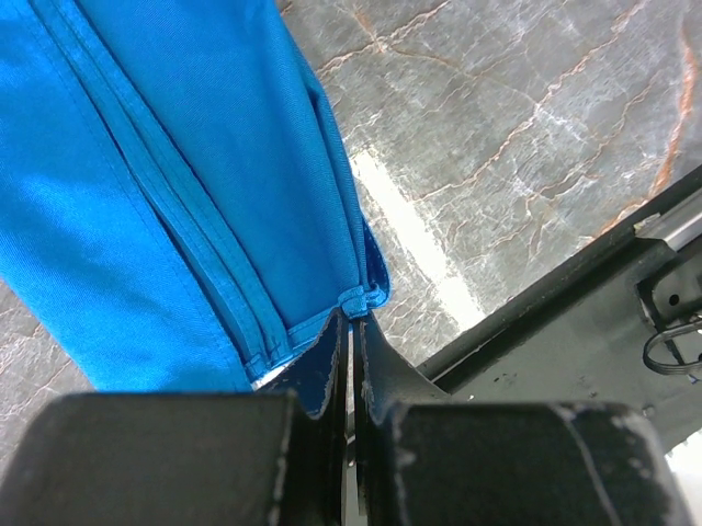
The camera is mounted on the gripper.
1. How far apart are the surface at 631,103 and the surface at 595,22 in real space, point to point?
Roughly 0.043 m.
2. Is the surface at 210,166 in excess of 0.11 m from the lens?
yes
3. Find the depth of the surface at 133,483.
0.030 m, roughly.
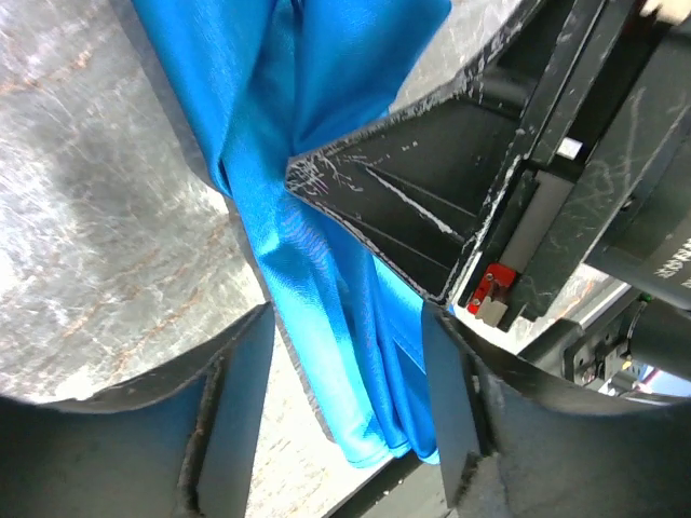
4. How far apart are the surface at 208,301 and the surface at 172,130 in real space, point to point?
Roughly 0.069 m.
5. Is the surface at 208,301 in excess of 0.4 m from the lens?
no
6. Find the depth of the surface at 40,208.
0.138 m, roughly.
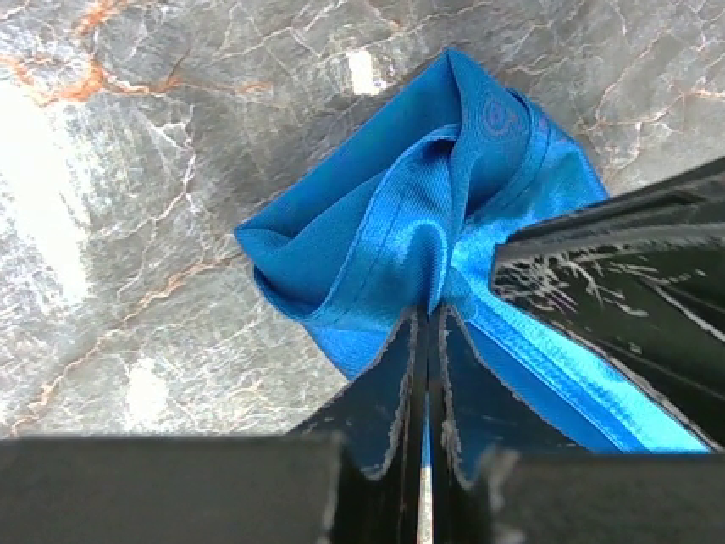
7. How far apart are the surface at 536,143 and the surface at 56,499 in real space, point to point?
Roughly 0.131 m.
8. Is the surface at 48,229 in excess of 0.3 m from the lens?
no
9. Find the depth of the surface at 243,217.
0.167 m, roughly.
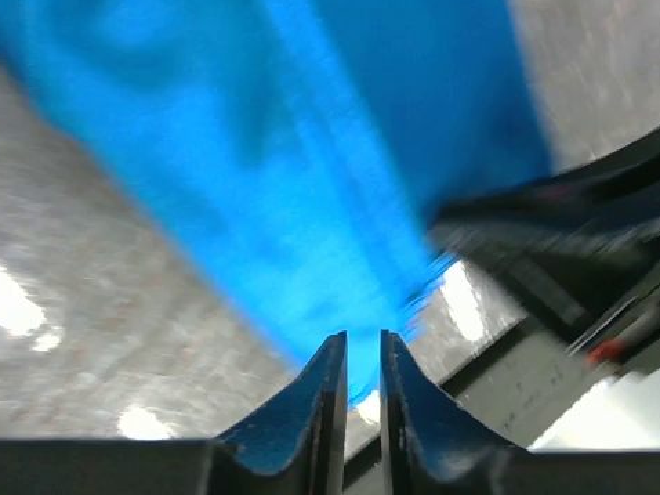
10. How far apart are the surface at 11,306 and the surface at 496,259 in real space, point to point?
Roughly 0.177 m.
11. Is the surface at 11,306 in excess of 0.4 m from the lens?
no
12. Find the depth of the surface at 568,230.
0.189 m, roughly.
